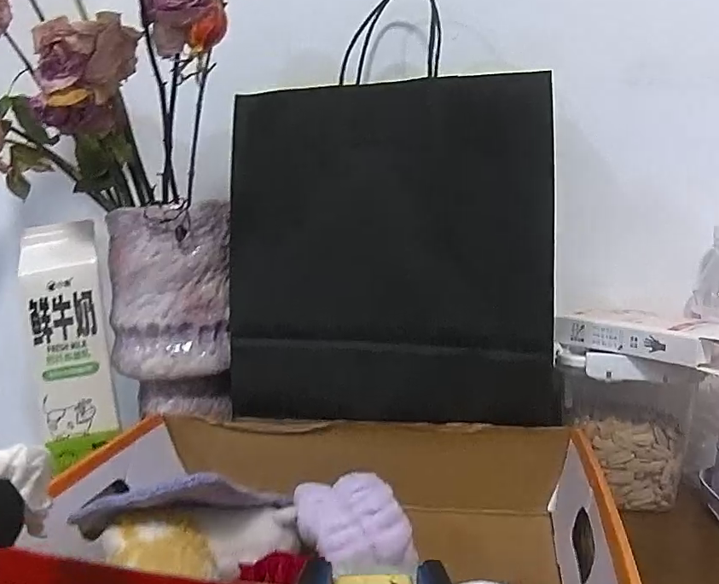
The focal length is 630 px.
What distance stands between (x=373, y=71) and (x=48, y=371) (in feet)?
1.282

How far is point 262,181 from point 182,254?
0.087 meters

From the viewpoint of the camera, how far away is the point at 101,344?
1.682 ft

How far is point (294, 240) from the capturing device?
48.8 cm

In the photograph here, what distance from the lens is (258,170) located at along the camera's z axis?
0.493m

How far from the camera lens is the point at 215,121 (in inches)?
23.99

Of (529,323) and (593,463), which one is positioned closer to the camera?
(593,463)

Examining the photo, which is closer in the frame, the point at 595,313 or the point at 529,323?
the point at 529,323

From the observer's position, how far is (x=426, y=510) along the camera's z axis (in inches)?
17.82

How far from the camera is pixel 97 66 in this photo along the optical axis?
418 millimetres

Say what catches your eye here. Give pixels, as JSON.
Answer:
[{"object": "cardboard box", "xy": [373, 463]}]

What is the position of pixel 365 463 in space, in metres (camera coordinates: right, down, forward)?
(0.004, 0.127, 0.460)

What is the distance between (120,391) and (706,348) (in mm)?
494

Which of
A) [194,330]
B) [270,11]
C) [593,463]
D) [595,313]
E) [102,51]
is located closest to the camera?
[593,463]

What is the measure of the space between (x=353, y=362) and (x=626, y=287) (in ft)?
0.822

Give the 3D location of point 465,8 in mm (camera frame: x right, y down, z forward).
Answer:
(92, -264, 536)

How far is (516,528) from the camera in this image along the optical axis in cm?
42.0

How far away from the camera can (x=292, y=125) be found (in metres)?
0.483
